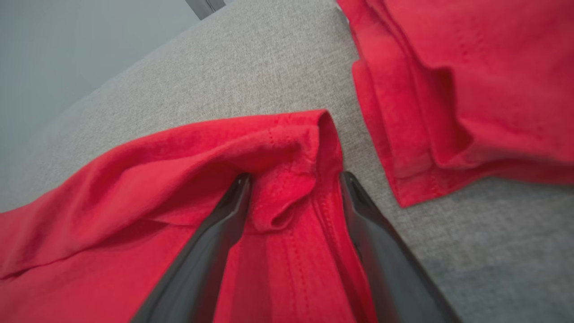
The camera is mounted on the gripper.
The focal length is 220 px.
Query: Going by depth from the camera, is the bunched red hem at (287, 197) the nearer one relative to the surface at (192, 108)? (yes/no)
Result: yes
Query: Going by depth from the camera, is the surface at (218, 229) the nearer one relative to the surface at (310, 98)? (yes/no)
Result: yes
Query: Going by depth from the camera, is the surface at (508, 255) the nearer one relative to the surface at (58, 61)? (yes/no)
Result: yes
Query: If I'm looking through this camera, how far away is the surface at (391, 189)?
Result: 8.1 cm
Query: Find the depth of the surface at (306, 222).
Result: 9.1 cm
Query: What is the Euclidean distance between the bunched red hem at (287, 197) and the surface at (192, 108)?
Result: 10.0 cm
